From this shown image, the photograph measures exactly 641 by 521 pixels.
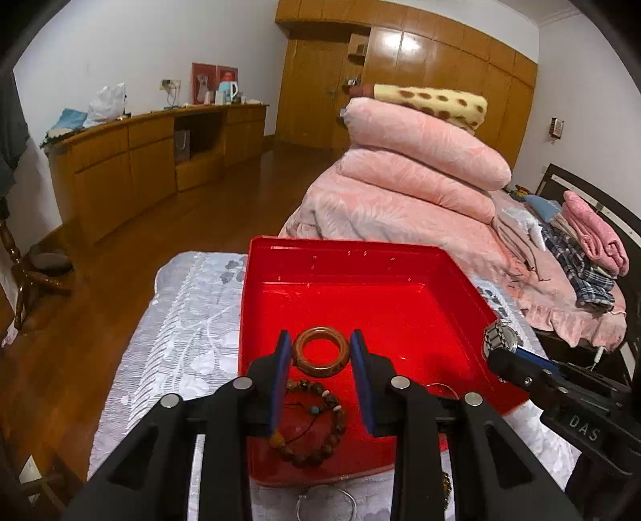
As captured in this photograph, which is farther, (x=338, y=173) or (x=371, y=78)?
(x=371, y=78)

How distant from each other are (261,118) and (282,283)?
2.550 m

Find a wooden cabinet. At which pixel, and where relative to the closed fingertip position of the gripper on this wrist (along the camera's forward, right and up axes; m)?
(140, 160), offset (0.909, -1.046, 0.687)

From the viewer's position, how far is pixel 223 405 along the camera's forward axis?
0.061m

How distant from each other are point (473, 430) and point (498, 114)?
3.627 m

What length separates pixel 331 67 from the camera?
2.615m

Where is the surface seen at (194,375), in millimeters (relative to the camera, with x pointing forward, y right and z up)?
(187, -113, -92)

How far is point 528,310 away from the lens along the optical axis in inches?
25.87

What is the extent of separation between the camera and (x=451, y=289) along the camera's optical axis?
0.289 metres

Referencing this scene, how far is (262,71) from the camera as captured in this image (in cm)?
237.8

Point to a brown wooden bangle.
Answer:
(321, 352)

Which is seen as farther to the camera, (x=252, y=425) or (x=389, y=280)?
(x=389, y=280)

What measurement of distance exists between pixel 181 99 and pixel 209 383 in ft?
7.653

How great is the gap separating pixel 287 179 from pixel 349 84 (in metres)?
1.836

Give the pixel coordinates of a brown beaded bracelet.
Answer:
(311, 425)

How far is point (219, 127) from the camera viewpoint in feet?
5.503

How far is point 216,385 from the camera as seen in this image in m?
0.185

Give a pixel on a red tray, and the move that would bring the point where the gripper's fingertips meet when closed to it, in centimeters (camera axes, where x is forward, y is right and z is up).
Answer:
[361,257], offset (16.4, 4.9, 5.4)

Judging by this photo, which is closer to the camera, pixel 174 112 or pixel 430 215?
pixel 430 215

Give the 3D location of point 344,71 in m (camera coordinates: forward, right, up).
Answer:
(2.510, 0.324, 2.744)

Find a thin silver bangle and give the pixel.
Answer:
[325, 505]

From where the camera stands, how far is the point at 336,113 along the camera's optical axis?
3032 millimetres
